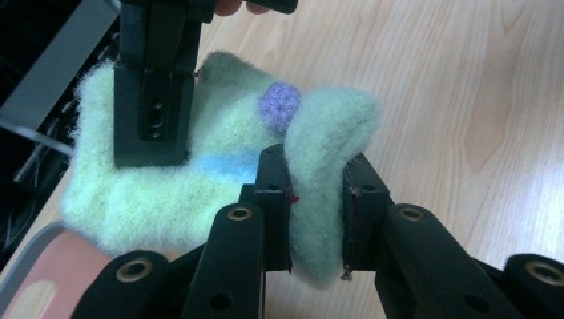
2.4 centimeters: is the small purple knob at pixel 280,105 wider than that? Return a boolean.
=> false
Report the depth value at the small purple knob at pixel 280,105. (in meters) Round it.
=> 0.10 meters
